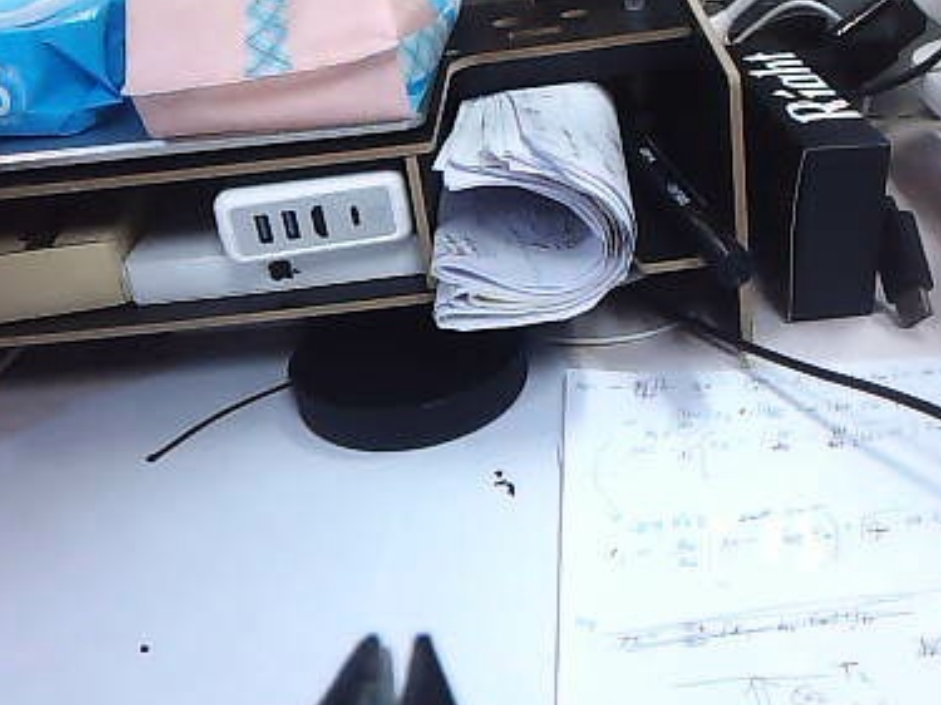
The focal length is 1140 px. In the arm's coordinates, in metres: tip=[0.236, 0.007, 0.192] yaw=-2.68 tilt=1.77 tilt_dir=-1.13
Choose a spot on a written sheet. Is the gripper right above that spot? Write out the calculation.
Written sheet: pixel (874, 613)
Going straight down, the gripper lands: below the picture
Offset right in the picture ≈ 0.091 m
Offset up in the picture ≈ 0.204 m
Picture right, in the arm's axes = (cos(yaw), sin(yaw)) = (cos(-2.68), sin(-2.68)) = (-0.895, -0.445)
Picture up, in the arm's axes = (-sin(yaw), cos(yaw)) = (0.445, -0.895)
Move = offset right · picture right + offset up · picture up = 0.091 · (-0.895, -0.445) + 0.204 · (0.445, -0.895) = (0.009, -0.223) m
New position = tip + move = (0.236, 0.007) + (0.009, -0.223) = (0.245, -0.216) m
Length of the move = √(0.009² + (-0.223)²) = 0.223 m
Lined up (within 0.02 m)? 0.223 ≥ 0.02, so no
